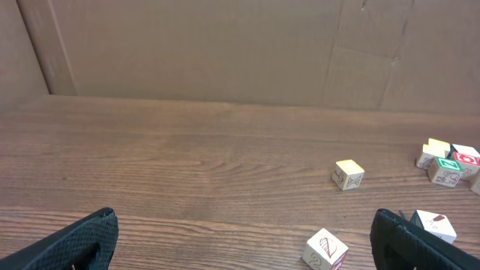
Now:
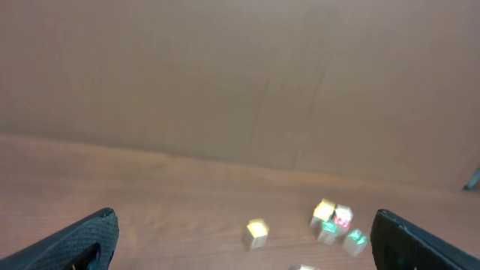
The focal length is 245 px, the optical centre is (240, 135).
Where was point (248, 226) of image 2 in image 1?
[339, 164]
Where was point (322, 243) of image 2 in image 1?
[441, 184]
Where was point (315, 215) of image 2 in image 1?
[425, 152]
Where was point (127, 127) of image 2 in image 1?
[188, 77]
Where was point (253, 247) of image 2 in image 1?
[346, 187]
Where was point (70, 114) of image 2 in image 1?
[133, 70]
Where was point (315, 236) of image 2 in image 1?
[428, 177]
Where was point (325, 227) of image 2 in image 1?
[445, 164]
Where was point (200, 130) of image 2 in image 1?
[265, 73]
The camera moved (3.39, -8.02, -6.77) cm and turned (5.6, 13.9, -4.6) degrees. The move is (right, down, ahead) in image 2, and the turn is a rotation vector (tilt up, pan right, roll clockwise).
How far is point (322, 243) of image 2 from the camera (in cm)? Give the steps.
Same point in image 1: (441, 184)
Lens distortion: small
With the camera's turn undone = (441, 184) rotated by (-5.6, -13.9, 4.6) degrees = (356, 212)
Disparity in x = 356 − 322 = 34 px
Pixels from centre = 356 − 240 = 116 px
Depth = (focal length × move right − pixels from centre × move ahead) ÷ disparity = (245 × 3.39 − 116 × (-6.77)) ÷ 34 = (830.55 − (-785.32)) ÷ 34 = 1615.87 ÷ 34 = 47.5 cm
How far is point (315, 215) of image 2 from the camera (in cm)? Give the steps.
Same point in image 1: (425, 152)
Lens distortion: small
With the camera's turn undone = (425, 152) rotated by (-5.6, -13.9, 4.6) degrees = (344, 183)
Disparity in y = 183 − 215 = -32 px
Pixels from centre = 183 − 135 = 48 px
Depth = (focal length × move down − pixels from centre × move ahead) ÷ disparity = (245 × (-8.02) − 48 × (-6.77)) ÷ (-32) = (-1964.9 − (-324.96)) ÷ (-32) = -1639.94 ÷ (-32) = 51.2 cm
